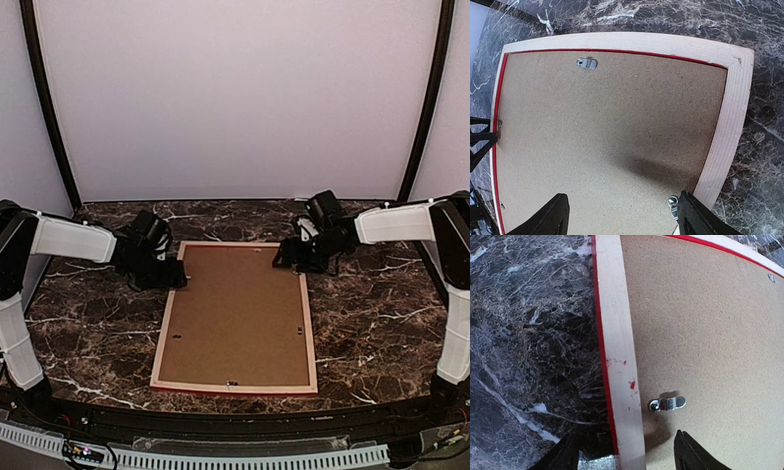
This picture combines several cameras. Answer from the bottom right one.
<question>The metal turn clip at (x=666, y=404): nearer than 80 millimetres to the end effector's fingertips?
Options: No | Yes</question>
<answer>Yes</answer>
